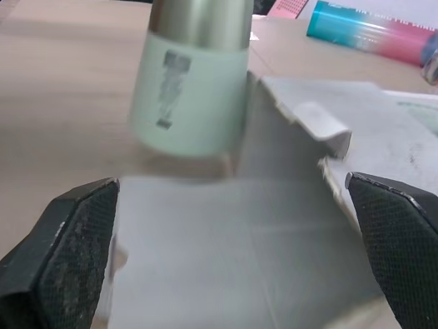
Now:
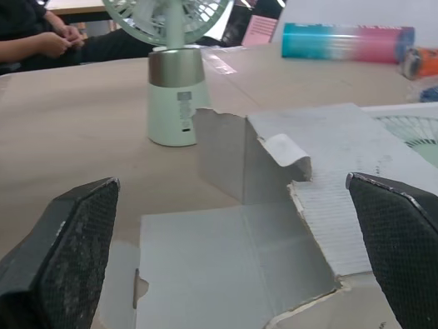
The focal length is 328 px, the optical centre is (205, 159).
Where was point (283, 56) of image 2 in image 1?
[308, 34]
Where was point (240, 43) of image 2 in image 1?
[265, 14]
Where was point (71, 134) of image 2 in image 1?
[78, 64]
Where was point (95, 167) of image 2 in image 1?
[98, 101]
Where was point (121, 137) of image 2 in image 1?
[130, 77]
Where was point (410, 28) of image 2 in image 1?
out of view
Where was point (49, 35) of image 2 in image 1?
out of view
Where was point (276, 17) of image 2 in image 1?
out of view
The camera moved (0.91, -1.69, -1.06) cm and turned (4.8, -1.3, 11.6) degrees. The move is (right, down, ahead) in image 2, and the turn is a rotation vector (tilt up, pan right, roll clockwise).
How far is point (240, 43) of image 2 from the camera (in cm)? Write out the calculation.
Match in image 1: (265, 14)
Lens distortion: small
Without the rotation = (265, 14) rotated by (-4.8, 1.3, -11.6) degrees = (244, 36)
Disparity in y = 36 - 43 = -7 px, too small to triangulate
Depth ≈ 98.4 cm
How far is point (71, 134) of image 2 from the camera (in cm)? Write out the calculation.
Match in image 1: (78, 64)
Lens distortion: small
Without the rotation = (78, 64) rotated by (-4.8, 1.3, -11.6) degrees = (75, 119)
Disparity in y = 119 - 134 = -15 px
Pixels from centre = 119 - 159 = -40 px
Depth = (focal length × move down - pixels from centre × move ahead) / disparity = (328 × (-1.69) - (-40) × (-1.06)) / (-15) = (-554.32 - 42.4) / (-15) = -596.72 / (-15) = 39.8 cm
